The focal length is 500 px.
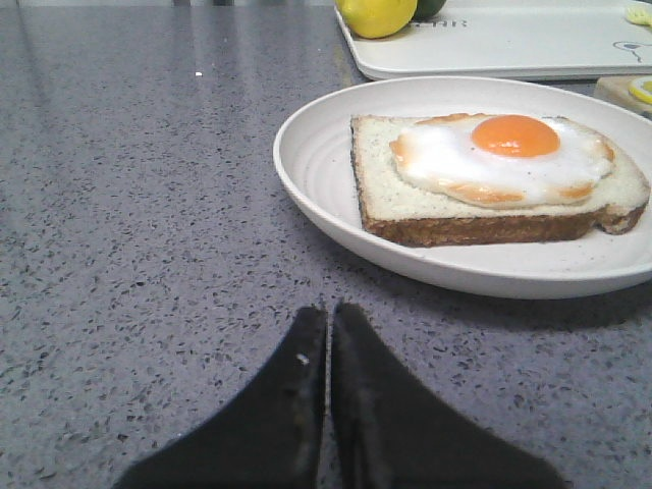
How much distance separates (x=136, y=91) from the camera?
38.3cm

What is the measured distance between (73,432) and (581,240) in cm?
20.8

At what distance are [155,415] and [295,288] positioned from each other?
68 millimetres

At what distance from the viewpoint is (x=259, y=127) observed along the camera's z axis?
327 mm

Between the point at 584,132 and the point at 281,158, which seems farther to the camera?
the point at 584,132

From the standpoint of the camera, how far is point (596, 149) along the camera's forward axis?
247mm

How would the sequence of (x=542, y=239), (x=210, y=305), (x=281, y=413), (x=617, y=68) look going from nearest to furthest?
1. (x=281, y=413)
2. (x=210, y=305)
3. (x=542, y=239)
4. (x=617, y=68)

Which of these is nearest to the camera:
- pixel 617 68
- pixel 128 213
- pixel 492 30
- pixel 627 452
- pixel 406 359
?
pixel 627 452

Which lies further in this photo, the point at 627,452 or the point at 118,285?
the point at 118,285

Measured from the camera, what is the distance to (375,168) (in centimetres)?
24.6

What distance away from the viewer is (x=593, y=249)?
0.22 metres

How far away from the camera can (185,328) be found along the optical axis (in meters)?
0.18

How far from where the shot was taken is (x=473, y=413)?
0.15m

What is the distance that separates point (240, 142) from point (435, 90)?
129 millimetres

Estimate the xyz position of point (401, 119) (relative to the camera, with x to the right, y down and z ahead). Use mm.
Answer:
(43, -59, 288)

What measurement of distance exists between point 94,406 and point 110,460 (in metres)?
0.02

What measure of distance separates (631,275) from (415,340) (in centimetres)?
7.3

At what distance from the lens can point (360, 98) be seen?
310 millimetres

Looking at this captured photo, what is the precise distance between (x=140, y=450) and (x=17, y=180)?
190 mm

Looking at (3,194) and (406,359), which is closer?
(406,359)

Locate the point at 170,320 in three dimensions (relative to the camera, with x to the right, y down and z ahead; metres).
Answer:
(-0.057, 0.036, 0.182)

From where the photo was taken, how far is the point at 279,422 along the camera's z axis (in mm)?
69

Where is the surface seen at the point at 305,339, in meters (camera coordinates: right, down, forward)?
(-0.004, 0.024, 0.100)
